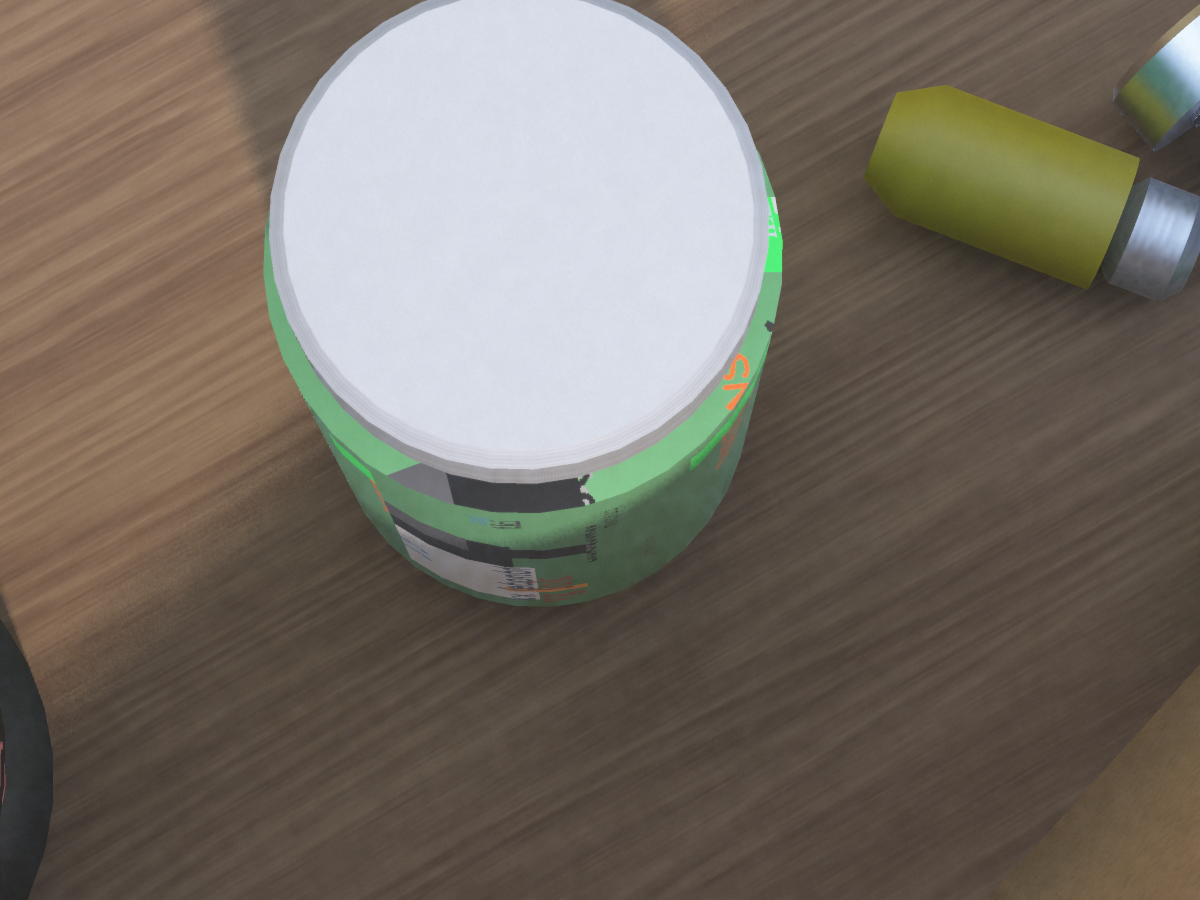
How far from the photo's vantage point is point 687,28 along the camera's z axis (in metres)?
0.511

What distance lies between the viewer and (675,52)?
0.379 metres

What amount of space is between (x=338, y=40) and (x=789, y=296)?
0.087 m

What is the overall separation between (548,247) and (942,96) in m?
0.132

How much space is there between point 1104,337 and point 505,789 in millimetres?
123

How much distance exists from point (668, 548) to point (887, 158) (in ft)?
0.240

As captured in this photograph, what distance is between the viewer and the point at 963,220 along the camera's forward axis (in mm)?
487

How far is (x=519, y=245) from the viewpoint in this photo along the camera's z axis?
37.5 centimetres

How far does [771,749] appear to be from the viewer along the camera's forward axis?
49.0 cm

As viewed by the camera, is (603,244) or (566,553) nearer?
(603,244)

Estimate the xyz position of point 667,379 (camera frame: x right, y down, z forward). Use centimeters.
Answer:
(0.8, -0.9, 37.2)

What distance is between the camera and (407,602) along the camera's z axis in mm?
494

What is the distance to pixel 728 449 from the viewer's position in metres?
0.431

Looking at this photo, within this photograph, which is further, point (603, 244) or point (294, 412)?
point (294, 412)

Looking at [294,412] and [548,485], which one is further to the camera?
[294,412]

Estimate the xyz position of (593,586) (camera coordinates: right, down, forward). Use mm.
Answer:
(-1, 21, 472)

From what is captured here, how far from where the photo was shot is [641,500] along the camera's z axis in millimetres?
404
